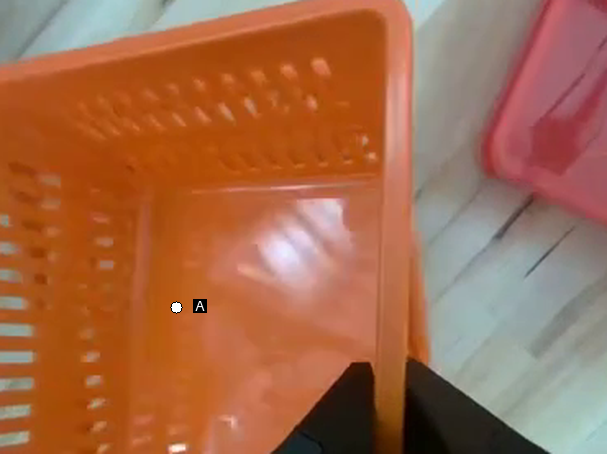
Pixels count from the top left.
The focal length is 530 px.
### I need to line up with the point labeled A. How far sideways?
Maybe 6.3 cm to the left.

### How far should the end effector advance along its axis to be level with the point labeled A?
Around 6.9 cm forward.

